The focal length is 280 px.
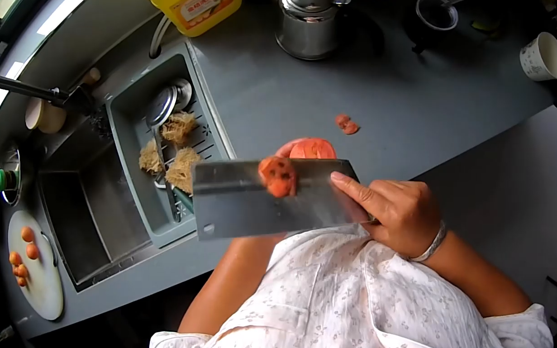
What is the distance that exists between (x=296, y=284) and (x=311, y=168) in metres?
0.134

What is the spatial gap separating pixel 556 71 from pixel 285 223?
2.205 ft

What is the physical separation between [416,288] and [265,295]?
147 mm

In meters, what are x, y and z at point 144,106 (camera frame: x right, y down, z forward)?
(-0.347, -0.171, 0.639)

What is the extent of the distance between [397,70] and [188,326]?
57.3 cm

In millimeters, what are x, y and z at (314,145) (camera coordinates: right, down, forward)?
(47, -38, 371)

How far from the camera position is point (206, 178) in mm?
273

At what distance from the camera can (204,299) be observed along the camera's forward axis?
1.141ft

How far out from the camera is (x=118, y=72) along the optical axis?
0.612 m

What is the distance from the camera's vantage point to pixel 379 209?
27.7cm

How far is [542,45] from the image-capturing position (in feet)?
1.159

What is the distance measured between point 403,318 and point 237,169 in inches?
8.46

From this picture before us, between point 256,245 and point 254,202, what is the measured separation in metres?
0.130

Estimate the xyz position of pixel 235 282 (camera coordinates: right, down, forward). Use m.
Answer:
(-0.062, 0.145, 0.354)

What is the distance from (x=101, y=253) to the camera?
74.1cm

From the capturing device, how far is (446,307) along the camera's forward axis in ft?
0.666

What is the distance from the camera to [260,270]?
37.4cm

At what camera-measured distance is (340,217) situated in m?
0.286
